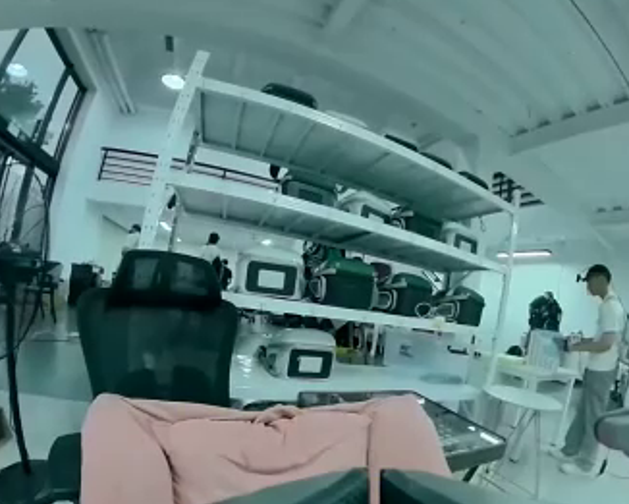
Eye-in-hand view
Verify: the surface at 392,253 has smaller depth from the camera than the pink seat @ 261,456. Answer in JSON.
=> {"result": false}
Verify: the surface at 375,232 has smaller depth from the camera than the surface at 626,199. Answer in JSON.
=> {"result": true}
Verify: the surface at 323,410 has smaller depth from the camera than the surface at 606,257. Answer in JSON.
=> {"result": true}
How far off is the surface at 386,116 from whoever took this picture? Measure in meters. Answer in JSON.
=> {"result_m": 2.50}
What is the distance between the camera and the surface at 541,168? Measure in meters. Answer in JSON.
=> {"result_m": 2.62}
Find the real distance, not the image one, between the surface at 626,199 and the pink seat @ 261,456. Measure in meters. Answer in JSON.
=> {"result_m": 4.44}
Next, the distance between the surface at 606,257 and the surface at 386,116. Measure in meters. Answer in JSON.
=> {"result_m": 4.10}
I need the actual distance from the surface at 375,232 to the surface at 323,410, not the on-screen one. Measure in meters. Answer in JSON.
=> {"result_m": 0.97}
